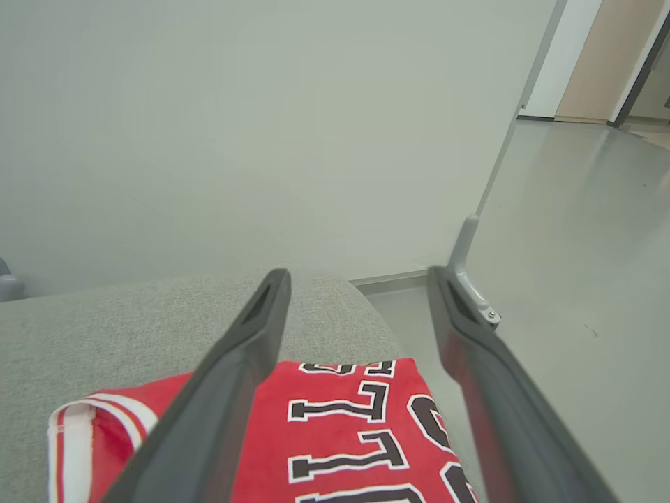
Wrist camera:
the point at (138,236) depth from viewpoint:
0.546 meters
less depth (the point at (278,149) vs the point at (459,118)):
the point at (278,149)
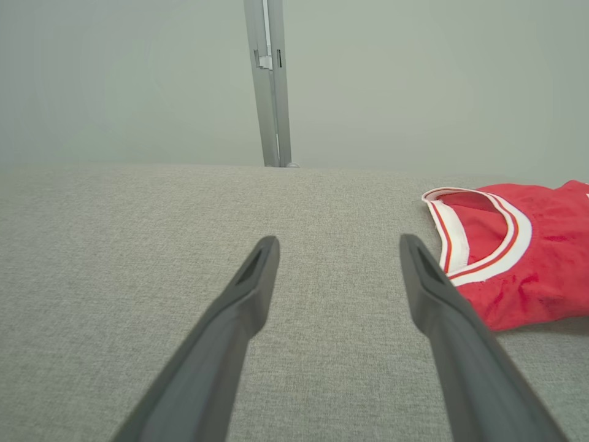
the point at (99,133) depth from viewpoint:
0.722 meters
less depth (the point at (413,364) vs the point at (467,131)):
the point at (413,364)
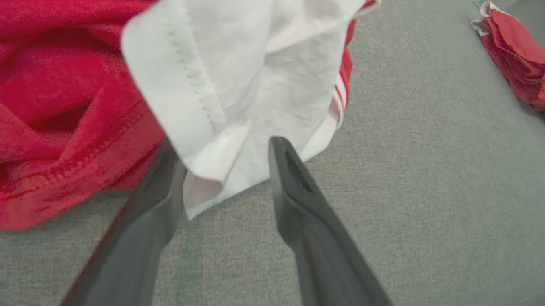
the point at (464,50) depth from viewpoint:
0.402 meters
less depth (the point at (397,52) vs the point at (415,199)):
the point at (415,199)
